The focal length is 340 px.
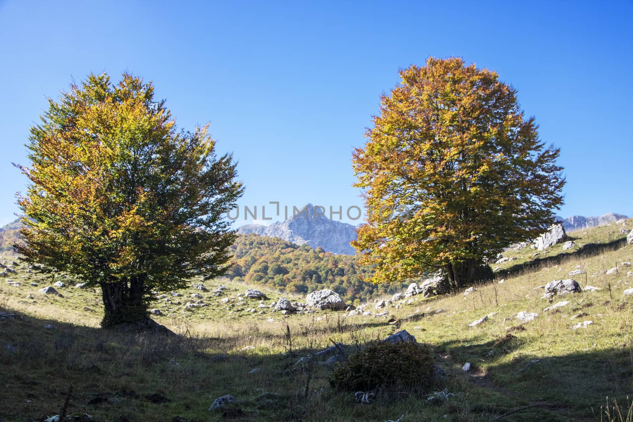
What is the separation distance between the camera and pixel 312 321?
16.6 meters

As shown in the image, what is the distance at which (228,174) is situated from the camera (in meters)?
17.8

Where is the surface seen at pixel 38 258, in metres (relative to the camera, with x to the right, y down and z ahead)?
(-11.83, 2.00, 14.47)

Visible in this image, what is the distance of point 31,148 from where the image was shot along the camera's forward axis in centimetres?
1625

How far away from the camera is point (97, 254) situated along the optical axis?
14.5 meters

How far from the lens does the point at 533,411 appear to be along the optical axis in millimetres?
5562

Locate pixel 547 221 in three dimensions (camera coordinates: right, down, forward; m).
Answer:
(12.51, 0.56, 18.39)

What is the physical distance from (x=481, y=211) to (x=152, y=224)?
1578cm

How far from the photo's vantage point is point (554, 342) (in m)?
8.07

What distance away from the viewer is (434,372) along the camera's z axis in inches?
283

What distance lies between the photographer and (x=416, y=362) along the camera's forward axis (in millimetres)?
6996

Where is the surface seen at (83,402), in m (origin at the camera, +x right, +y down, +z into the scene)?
(-4.01, 3.31, 5.86)

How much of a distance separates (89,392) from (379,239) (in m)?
14.8

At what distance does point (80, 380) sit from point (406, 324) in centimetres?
1147

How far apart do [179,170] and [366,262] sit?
10.9m

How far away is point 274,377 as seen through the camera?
329 inches

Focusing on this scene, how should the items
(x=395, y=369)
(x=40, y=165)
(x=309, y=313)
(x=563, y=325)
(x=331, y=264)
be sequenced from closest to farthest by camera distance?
(x=395, y=369) < (x=563, y=325) < (x=40, y=165) < (x=309, y=313) < (x=331, y=264)

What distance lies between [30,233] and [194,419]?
13.5 m

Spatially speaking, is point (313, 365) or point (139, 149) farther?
point (139, 149)

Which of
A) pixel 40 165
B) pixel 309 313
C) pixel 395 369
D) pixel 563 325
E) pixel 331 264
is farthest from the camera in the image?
pixel 331 264

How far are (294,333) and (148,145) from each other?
1088 cm

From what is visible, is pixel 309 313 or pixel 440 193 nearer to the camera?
pixel 440 193
